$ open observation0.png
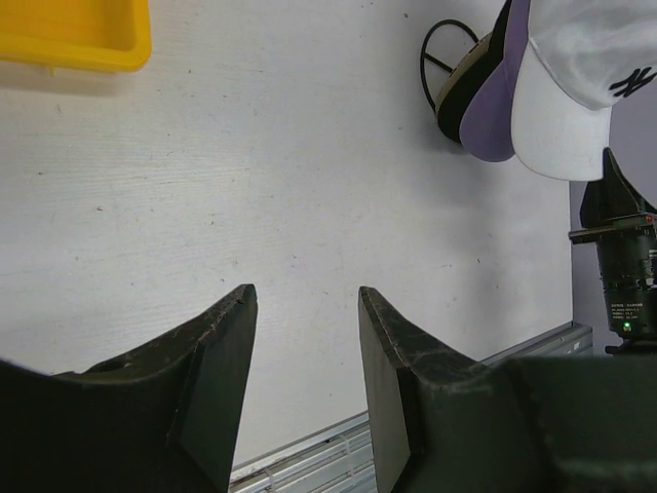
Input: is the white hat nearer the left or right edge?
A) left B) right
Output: B)
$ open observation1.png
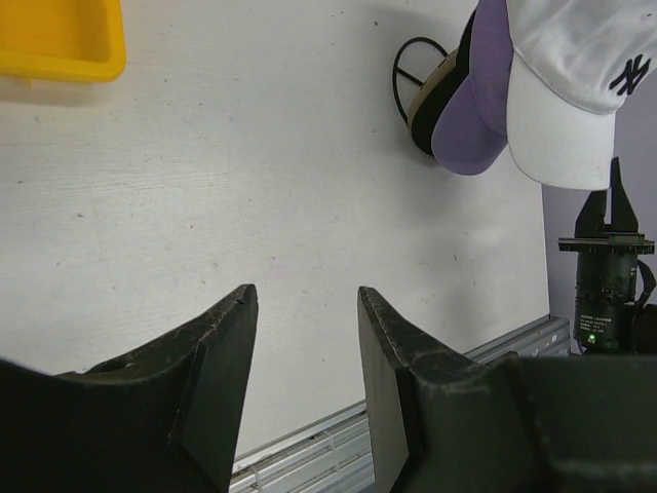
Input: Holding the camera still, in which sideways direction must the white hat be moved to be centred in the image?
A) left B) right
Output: A)
